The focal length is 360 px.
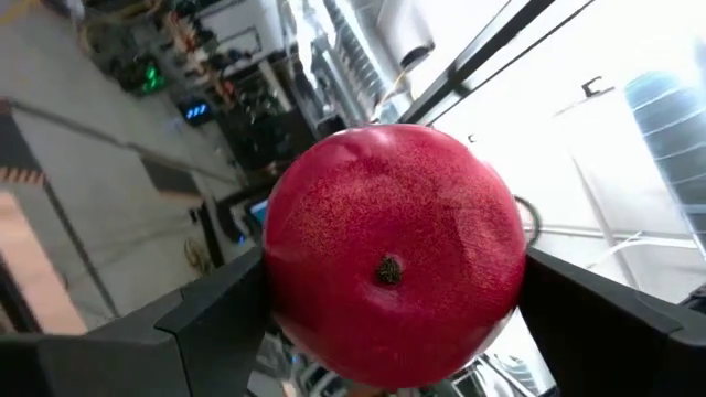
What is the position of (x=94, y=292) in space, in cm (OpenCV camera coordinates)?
(-150.3, 52.3, 203.2)

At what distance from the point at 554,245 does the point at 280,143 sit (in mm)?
3859

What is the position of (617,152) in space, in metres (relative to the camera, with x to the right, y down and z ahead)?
(1.708, -0.321, 2.313)

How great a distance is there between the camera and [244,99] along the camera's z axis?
17.158 feet

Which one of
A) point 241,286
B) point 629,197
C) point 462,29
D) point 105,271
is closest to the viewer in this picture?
point 241,286

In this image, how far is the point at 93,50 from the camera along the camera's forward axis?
3683 mm

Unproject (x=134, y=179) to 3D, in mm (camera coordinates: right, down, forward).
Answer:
(-1981, -202, 3167)

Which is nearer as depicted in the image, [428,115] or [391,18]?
[428,115]

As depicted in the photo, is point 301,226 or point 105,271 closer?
point 301,226

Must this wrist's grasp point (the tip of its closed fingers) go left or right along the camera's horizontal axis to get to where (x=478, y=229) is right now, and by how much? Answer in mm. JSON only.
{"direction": "right", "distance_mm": 19}

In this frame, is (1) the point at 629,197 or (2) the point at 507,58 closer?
(2) the point at 507,58

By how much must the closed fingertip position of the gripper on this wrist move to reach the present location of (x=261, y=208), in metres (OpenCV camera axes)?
(-0.342, 0.006, 1.155)

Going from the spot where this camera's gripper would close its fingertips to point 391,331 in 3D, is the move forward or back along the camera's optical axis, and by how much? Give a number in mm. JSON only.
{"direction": "back", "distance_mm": 25}

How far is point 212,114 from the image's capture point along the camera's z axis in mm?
5216

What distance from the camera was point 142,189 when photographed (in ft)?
10.611

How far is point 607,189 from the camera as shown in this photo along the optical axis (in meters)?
2.512

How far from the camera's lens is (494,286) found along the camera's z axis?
0.085 metres

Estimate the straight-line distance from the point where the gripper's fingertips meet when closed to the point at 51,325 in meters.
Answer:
0.706

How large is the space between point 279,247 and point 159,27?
5079 mm

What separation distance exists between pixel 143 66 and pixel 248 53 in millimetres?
1494

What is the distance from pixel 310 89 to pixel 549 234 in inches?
147.20

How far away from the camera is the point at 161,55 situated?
4219 millimetres

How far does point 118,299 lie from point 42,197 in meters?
0.725

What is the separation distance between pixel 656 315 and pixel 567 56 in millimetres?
2788

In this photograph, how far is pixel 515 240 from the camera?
8.8cm

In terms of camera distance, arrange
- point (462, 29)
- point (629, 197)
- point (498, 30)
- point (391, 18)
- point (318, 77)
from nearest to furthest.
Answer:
point (498, 30) → point (629, 197) → point (462, 29) → point (391, 18) → point (318, 77)

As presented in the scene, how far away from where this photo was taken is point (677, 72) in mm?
1689
